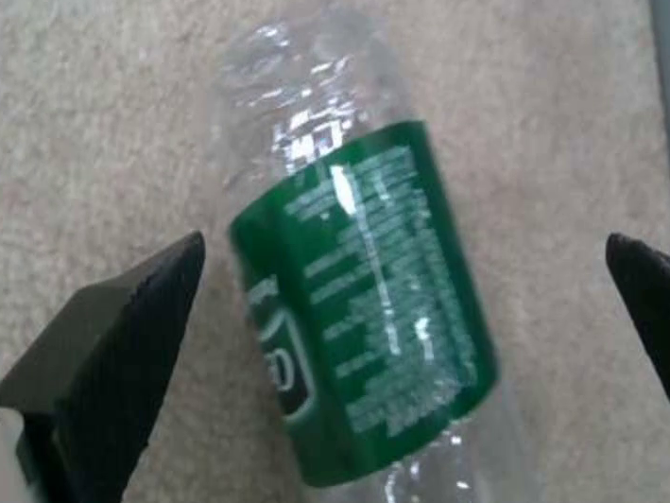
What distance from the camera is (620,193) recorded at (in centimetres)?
25.4

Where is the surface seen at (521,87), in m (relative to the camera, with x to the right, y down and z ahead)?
(0.096, -0.064, 0.230)

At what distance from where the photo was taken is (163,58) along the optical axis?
154 mm

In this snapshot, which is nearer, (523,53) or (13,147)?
(13,147)

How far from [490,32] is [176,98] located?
157 millimetres

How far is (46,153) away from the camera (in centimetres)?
13.6

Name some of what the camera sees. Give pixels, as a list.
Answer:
- bottle (367, 313)

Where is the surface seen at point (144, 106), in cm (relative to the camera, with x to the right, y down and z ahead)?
(-6.0, -3.5, 14.9)

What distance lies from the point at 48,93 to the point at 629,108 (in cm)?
30.2

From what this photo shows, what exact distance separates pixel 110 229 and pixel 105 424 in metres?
0.070

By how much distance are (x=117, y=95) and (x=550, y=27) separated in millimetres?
226

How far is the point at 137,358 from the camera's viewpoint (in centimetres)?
9.1

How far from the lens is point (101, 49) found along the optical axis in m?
0.145

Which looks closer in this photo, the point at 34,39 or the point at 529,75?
the point at 34,39

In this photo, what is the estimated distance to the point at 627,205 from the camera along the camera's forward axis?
256 millimetres

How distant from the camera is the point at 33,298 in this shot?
131 millimetres

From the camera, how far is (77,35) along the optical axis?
0.472 ft
